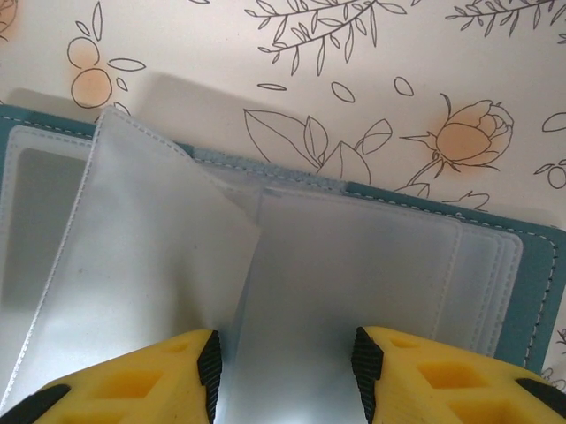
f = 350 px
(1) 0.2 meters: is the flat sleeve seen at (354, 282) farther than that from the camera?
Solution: No
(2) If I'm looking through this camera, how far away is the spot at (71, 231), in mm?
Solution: Close to 90 millimeters.
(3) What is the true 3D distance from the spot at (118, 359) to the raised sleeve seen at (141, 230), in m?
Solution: Close to 0.031 meters.
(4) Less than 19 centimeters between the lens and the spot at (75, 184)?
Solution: Yes
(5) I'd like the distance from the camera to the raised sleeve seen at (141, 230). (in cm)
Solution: Roughly 8.7 centimeters from the viewpoint.
